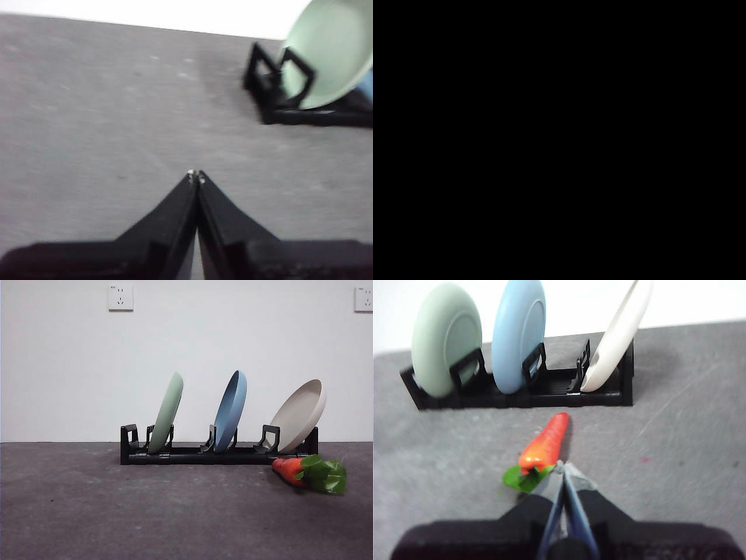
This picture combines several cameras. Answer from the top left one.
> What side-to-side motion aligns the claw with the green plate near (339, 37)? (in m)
right by 0.207 metres
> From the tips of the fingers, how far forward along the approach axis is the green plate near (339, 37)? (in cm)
around 34.9 centimetres
